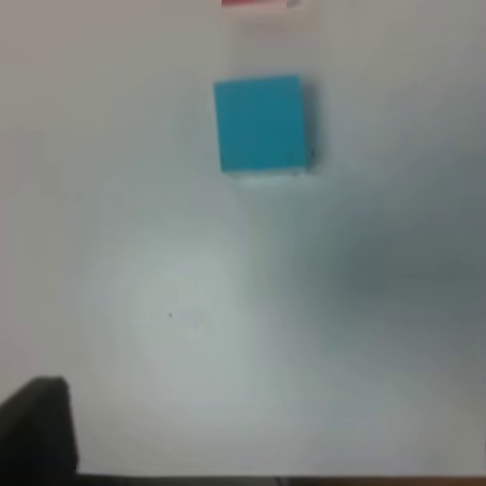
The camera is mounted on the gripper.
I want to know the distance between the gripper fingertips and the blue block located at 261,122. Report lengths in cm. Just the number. 18.4
